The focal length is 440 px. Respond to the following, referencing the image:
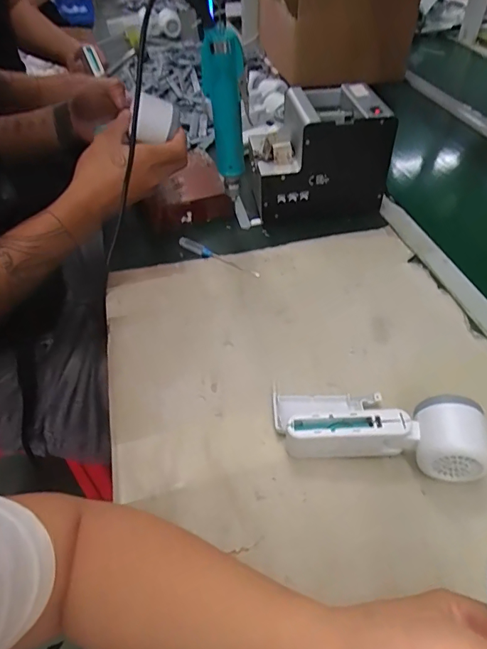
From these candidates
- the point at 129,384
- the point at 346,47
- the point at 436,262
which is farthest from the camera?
the point at 346,47

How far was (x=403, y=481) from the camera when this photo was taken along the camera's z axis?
14.79 inches

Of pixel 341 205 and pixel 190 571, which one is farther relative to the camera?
pixel 341 205

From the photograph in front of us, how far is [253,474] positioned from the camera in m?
0.38

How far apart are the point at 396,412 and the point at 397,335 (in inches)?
5.06

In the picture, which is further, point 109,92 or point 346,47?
point 346,47

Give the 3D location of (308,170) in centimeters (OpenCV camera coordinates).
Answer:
(9.0, -20.9, 59.0)

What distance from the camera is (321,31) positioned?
3.087ft

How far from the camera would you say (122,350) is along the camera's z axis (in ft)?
1.58

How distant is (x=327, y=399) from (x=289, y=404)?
3.8 cm

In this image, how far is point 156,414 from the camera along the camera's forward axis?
426mm

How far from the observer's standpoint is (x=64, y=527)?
290 millimetres

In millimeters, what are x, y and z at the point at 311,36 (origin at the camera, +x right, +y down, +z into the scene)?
(150, -635, 949)

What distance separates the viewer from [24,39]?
1049 millimetres

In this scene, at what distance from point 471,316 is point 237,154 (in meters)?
0.34

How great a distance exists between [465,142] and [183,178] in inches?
56.22

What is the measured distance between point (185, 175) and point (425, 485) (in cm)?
52.6

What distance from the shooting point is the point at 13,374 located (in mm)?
621

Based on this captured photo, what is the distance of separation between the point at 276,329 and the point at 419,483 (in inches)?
8.34

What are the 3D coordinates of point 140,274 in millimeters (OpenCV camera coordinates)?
(-130, -65, 565)

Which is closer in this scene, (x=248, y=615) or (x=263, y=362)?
(x=248, y=615)

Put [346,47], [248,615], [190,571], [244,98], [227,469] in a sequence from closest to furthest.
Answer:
[248,615]
[190,571]
[227,469]
[244,98]
[346,47]

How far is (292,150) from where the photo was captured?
0.60 metres
